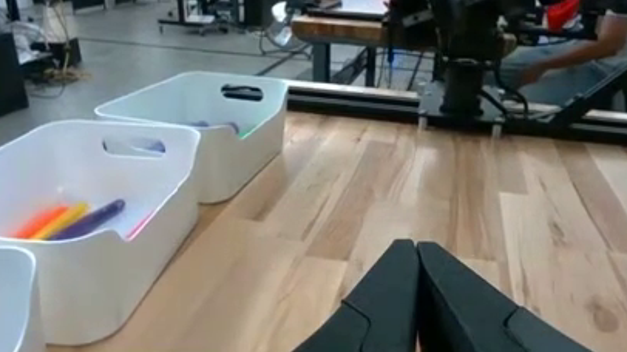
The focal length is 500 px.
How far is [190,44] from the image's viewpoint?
4969 millimetres

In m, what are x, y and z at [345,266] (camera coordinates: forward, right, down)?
(0.405, 0.026, 0.073)

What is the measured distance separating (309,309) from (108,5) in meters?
5.451

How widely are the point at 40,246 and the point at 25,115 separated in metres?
3.247

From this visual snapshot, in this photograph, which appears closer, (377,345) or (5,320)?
(377,345)

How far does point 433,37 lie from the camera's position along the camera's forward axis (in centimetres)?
53.8

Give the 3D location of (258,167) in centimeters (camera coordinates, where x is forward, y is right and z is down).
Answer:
(56.6, -5.9, -0.9)

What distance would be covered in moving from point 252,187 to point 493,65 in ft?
1.216

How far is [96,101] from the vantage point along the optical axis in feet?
11.026

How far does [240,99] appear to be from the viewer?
0.652 metres

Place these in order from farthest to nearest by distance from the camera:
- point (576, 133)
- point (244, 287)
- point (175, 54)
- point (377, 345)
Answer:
1. point (175, 54)
2. point (576, 133)
3. point (244, 287)
4. point (377, 345)

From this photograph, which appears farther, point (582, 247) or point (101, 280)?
point (582, 247)

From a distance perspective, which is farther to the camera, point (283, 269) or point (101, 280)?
point (283, 269)

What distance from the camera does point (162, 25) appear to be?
16.948 ft

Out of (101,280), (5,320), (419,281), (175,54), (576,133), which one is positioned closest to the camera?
(419,281)

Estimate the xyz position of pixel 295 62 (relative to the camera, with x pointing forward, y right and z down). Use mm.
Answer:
(4122, -132, -921)

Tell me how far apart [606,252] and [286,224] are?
0.950 feet

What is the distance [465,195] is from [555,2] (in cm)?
21.8

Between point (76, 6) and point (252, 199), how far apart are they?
4.977 meters

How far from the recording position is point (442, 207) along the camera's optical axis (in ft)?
1.629

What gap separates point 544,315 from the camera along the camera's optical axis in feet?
1.123

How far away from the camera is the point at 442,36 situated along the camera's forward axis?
1.716ft

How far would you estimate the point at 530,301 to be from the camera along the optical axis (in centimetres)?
35.7
